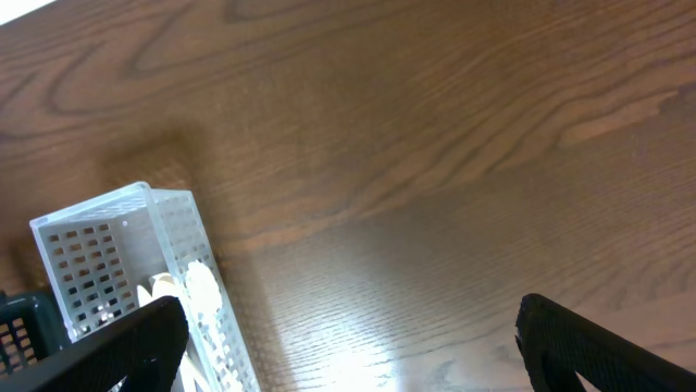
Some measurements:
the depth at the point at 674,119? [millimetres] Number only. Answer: 348
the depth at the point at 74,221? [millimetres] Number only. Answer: 349
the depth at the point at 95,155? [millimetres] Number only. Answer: 409
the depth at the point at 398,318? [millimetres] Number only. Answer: 386
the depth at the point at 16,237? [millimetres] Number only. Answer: 424
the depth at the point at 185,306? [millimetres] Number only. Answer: 318
